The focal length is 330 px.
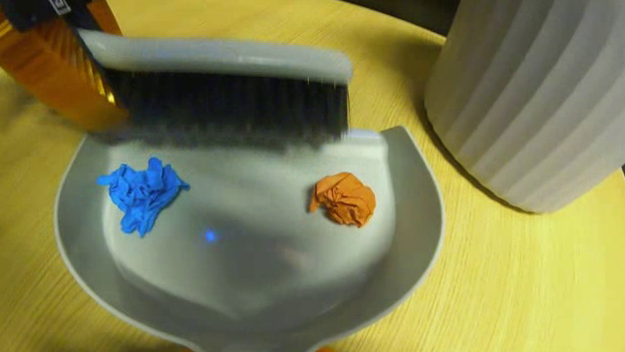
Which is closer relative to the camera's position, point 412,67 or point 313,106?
point 313,106

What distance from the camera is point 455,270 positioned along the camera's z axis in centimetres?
17.8

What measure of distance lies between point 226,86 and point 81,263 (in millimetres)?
126

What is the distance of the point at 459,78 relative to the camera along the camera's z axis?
0.208 metres

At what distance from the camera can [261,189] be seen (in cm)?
18.6

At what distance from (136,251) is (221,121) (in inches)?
3.76

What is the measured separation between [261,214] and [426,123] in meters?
0.175

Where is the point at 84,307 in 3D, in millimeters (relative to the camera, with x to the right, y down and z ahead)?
(-120, 79, 124)

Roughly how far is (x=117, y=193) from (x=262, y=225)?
0.295ft

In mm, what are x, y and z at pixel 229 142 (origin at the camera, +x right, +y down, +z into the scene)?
(-51, -25, 195)

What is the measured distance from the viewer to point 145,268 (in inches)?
5.67

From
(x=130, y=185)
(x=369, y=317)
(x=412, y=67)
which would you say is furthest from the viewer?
(x=412, y=67)

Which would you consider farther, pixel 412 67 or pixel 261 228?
pixel 412 67

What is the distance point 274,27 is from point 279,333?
1.150 feet

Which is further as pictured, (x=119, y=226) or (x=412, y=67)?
(x=412, y=67)

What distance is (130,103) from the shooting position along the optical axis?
5.94 inches

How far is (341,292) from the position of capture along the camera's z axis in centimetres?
15.6

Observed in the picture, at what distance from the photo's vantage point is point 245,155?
7.62 inches

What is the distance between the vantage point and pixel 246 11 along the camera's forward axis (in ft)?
1.191

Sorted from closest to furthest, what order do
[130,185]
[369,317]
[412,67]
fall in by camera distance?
[369,317], [130,185], [412,67]

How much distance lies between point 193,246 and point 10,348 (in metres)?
0.141

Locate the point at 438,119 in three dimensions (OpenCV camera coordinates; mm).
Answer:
(104, -54, 244)

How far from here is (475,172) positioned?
222 mm
